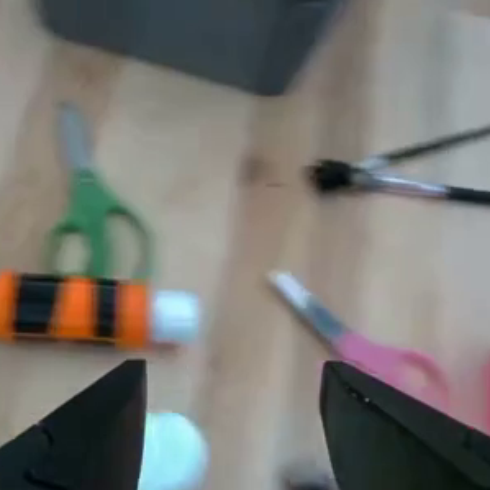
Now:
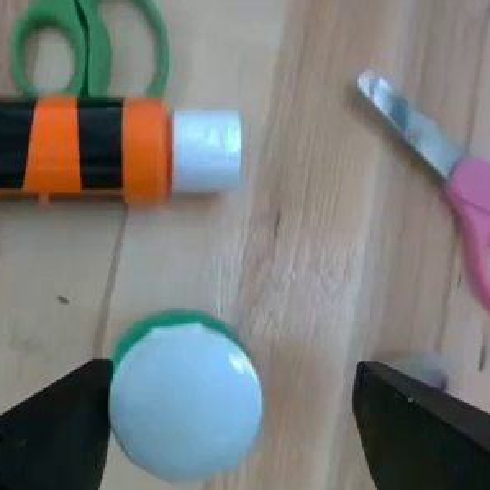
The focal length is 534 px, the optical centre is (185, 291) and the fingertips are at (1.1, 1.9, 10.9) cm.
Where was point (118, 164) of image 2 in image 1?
[113, 322]
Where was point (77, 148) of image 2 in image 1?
[87, 310]
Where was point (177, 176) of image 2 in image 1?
[153, 332]
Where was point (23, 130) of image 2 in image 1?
[50, 296]
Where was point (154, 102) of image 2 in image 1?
[140, 285]
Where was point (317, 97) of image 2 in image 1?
[246, 286]
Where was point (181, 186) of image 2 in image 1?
[155, 338]
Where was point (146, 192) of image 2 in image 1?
[131, 341]
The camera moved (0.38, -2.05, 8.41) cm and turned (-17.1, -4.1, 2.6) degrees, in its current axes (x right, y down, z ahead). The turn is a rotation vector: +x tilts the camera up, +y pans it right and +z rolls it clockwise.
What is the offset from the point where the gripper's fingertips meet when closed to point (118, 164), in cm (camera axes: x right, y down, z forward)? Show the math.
Same point in image 1: (113, 322)
Lens distortion: small
Without the rotation = (113, 322) rotated by (17.1, 4.1, -2.6) degrees = (148, 163)
Parallax in x = 148 - 118 = 30 px
Pixels from centre = 148 - 185 = -37 px
Depth = (focal length * move right - pixels from centre * move ahead) / parallax = (534 * 0.38 - (-37) * 8.41) / 30 = (202.92 - (-311.17)) / 30 = 514.09 / 30 = 17.1 cm
Right of the camera = (x - centre x) * depth / focal length = (118 - 185) * 17.1 / 534 = -2.1 cm
Down from the camera = (y - centre y) * depth / focal length = (164 - 291) * 17.1 / 534 = -4.1 cm
From the fingertips = (right, down, depth) - fingertips = (-2.1, -4.1, 17.1) - (1.1, 1.9, 10.9) = (-3.2, -6.0, 6.2) cm
Between the fingers? no
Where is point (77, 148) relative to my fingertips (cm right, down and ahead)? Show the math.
Same point in image 1: (87, 310)
Lens distortion: small
Without the rotation = (87, 310) rotated by (17.1, 4.1, -2.6) degrees = (121, 152)
Parallax in x = 121 - 77 = 44 px
Pixels from centre = 121 - 185 = -64 px
Depth = (focal length * move right - pixels from centre * move ahead) / parallax = (534 * 0.38 - (-64) * 8.41) / 44 = (202.92 - (-538.24)) / 44 = 741.16 / 44 = 16.8 cm
Right of the camera = (x - centre x) * depth / focal length = (77 - 185) * 16.8 / 534 = -3.4 cm
Down from the camera = (y - centre y) * depth / focal length = (148 - 291) * 16.8 / 534 = -4.5 cm
From the fingertips = (right, down, depth) - fingertips = (-3.4, -4.5, 16.8) - (1.1, 1.9, 10.9) = (-4.5, -6.4, 5.9) cm
Between the fingers? no
